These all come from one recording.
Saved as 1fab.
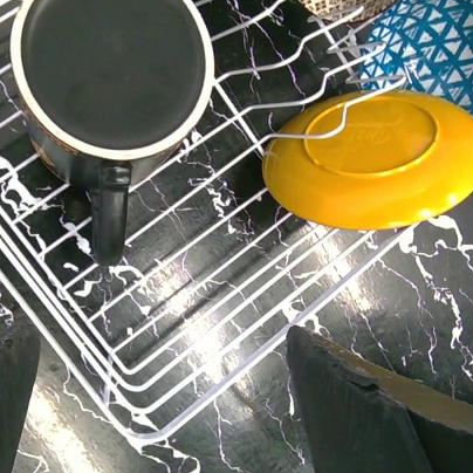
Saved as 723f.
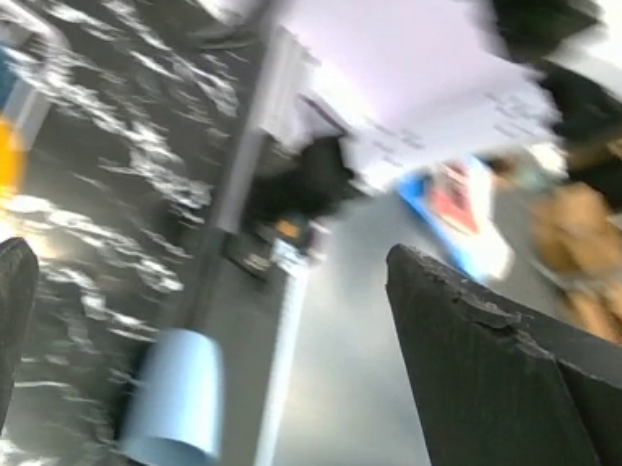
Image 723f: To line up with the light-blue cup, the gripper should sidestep left.
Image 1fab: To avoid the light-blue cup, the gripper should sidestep left.
